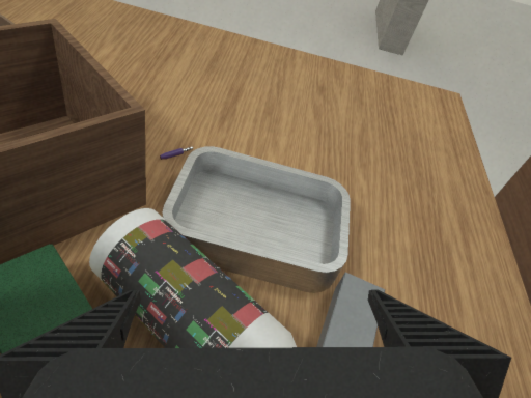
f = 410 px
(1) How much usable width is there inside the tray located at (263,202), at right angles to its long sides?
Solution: 11 centimetres
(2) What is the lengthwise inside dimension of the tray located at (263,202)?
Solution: 16 centimetres
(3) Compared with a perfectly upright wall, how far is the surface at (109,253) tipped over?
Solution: 42 deg
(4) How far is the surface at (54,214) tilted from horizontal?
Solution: 90 deg
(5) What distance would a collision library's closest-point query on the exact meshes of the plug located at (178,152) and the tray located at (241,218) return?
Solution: 3 centimetres
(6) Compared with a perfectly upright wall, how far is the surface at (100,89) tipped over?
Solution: 0 deg
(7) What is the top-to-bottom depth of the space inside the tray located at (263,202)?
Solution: 3 centimetres
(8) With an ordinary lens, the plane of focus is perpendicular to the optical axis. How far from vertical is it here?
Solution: 46 deg
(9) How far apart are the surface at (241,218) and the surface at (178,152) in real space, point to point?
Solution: 12 centimetres
